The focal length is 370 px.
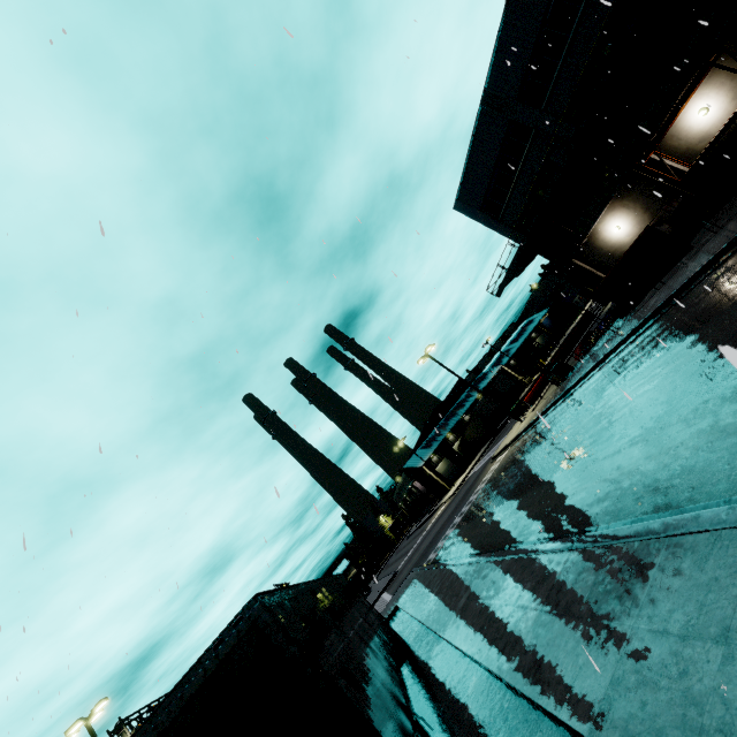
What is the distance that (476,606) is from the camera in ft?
31.5

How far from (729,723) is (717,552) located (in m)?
1.70

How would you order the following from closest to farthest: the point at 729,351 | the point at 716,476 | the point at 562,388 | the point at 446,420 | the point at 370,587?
1. the point at 729,351
2. the point at 716,476
3. the point at 562,388
4. the point at 446,420
5. the point at 370,587

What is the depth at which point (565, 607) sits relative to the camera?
580cm

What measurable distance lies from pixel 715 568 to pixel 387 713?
4371mm

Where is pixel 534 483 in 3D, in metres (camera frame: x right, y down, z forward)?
(6.41, 4.41, 14.20)

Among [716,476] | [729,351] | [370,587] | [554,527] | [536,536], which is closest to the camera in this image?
[729,351]

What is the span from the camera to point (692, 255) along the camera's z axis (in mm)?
16266

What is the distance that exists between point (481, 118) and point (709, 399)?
25.7 m

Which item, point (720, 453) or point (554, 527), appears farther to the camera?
point (554, 527)

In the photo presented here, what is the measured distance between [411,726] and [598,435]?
9.18m

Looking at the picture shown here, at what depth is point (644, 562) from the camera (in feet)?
16.0

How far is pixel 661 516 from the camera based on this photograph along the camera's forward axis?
558 cm

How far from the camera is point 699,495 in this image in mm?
5262

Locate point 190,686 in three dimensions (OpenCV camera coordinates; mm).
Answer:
(-1995, 3571, 4133)

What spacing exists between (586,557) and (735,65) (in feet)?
77.3

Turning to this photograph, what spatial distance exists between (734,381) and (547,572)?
15.9ft

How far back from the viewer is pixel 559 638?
17.7 ft

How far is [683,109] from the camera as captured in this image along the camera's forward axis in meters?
18.6

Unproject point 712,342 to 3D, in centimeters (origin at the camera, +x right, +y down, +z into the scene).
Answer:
(788, -59, 845)

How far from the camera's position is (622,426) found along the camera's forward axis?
9914mm

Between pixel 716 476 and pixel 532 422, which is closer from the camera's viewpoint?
pixel 716 476

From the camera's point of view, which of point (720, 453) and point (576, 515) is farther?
point (576, 515)
